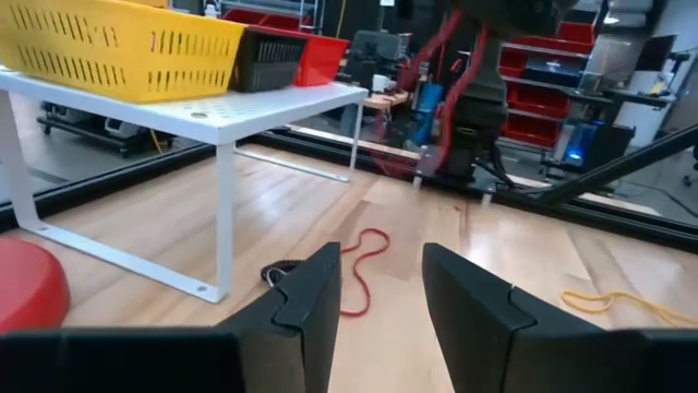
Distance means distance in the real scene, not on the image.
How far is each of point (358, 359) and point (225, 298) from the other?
0.368ft

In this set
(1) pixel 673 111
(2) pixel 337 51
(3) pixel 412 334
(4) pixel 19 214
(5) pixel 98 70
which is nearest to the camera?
(5) pixel 98 70

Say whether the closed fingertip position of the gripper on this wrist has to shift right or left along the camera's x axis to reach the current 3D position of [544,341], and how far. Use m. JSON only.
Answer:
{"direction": "right", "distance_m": 0.018}

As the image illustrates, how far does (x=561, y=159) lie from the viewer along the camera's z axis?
339.9cm

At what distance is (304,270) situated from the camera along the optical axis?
8.5 cm

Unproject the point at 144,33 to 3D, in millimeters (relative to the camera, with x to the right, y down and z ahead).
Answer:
(-123, -98, 207)

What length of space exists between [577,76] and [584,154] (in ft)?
2.521

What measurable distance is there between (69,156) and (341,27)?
2.961m

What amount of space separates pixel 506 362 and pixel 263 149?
23.52 inches

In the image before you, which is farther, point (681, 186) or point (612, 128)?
point (681, 186)

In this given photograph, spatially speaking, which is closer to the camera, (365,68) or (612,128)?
(365,68)

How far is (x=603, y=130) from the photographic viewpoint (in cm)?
304.3

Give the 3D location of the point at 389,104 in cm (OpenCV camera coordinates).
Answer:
(19.6, -49.2, 182.6)

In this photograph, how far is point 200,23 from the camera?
0.805 feet

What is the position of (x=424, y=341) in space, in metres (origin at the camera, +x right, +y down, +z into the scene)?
(0.054, 0.105, 0.261)

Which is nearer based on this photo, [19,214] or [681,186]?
[19,214]

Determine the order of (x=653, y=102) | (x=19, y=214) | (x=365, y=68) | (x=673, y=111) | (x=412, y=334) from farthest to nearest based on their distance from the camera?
(x=673, y=111) → (x=653, y=102) → (x=365, y=68) → (x=19, y=214) → (x=412, y=334)

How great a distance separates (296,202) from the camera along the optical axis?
445mm

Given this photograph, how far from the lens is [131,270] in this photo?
0.283 meters

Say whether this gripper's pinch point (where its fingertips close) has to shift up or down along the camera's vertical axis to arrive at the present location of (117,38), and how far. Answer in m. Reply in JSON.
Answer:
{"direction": "up", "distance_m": 0.114}

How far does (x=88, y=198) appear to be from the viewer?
1.219ft

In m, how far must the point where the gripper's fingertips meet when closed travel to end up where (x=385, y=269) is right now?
0.237

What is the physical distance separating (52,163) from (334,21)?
311.2 centimetres

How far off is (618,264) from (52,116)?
139.35 inches

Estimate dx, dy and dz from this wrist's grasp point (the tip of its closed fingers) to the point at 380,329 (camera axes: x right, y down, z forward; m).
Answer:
(0.011, 0.079, 0.156)

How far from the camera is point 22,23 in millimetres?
226

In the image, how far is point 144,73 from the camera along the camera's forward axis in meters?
0.218
